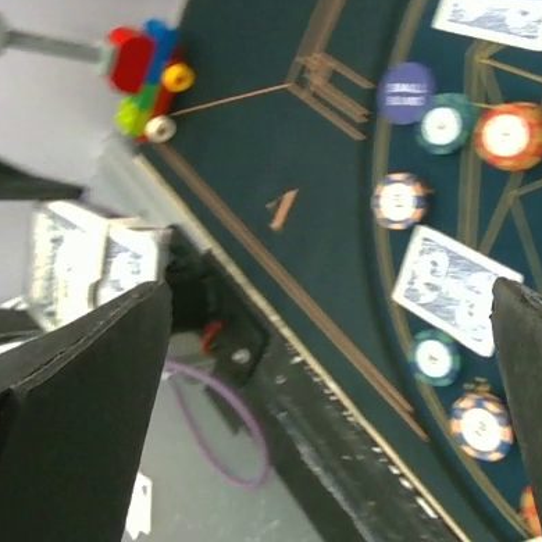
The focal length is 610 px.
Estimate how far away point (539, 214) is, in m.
0.391
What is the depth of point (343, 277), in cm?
51.2
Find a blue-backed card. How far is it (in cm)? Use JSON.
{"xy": [449, 274], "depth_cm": 43.7}
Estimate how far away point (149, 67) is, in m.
0.647
